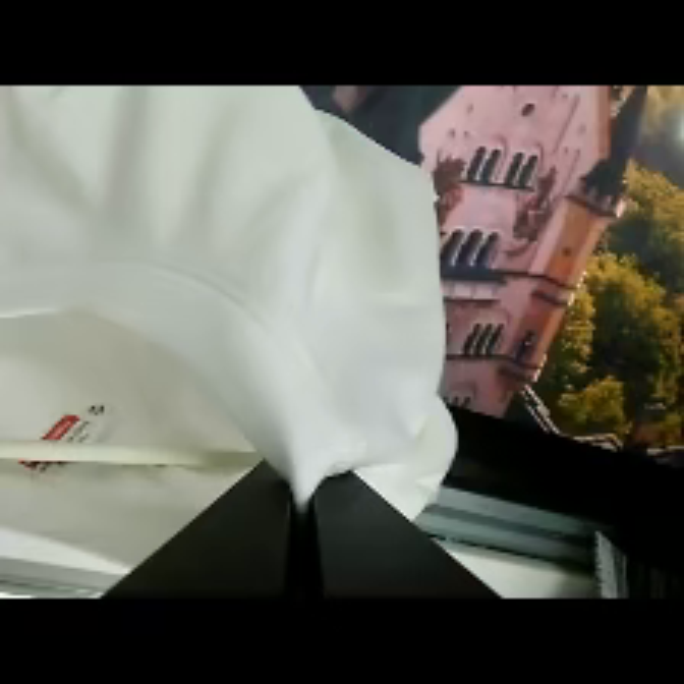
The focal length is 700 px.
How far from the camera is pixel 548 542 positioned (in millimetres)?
544

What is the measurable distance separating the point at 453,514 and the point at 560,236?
8.29 inches

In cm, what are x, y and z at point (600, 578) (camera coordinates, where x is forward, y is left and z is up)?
(55.7, -24.0, -15.8)

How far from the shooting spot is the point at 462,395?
48.4 centimetres

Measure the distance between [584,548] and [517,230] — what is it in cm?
26.4

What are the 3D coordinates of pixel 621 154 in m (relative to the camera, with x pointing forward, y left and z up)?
(0.445, -0.205, 0.143)

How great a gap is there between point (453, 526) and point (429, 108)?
11.56 inches

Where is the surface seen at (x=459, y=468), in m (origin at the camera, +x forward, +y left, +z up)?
(0.505, -0.117, -0.064)

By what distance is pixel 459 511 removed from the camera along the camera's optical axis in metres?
0.52

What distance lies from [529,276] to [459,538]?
0.20 metres

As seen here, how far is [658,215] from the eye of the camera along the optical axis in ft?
1.52

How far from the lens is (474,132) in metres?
0.42

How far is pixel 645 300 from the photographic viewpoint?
485 mm

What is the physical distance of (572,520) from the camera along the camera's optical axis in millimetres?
542

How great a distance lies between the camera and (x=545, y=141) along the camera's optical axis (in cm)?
43.3

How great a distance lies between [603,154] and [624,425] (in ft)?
0.65

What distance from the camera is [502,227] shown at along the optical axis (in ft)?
1.47

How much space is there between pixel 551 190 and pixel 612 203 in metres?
0.04
